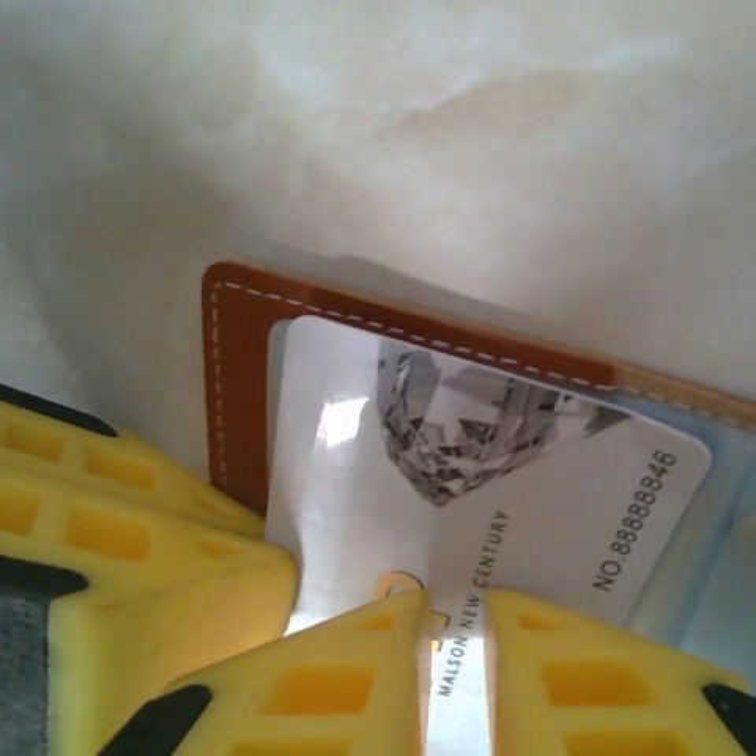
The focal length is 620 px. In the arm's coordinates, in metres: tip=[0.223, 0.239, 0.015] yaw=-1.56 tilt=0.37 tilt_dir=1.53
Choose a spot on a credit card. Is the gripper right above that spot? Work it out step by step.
Credit card: at (470, 457)
Going straight down, the gripper lands at: (458, 617)
Offset right in the image ≈ 0.000 m
Offset up in the image ≈ 0.028 m
Image right, in the arm's axes = (cos(yaw), sin(yaw)) = (cos(-1.56), sin(-1.56)) = (0.011, -1.000)
Image up, in the arm's axes = (-sin(yaw), cos(yaw)) = (1.000, 0.011)
Move = offset right * image right + offset up * image up = 0.000 * (0.011, -1.000) + 0.028 * (1.000, 0.011) = (0.028, 0.000) m
Goal = tip + move = (0.223, 0.239) + (0.028, 0.000) = (0.251, 0.239) m
Distance to move = sqrt(0.028^2 + 0.000^2) = 0.028 m
Lined up (within 0.02 m)? 0.028 >= 0.02, so no
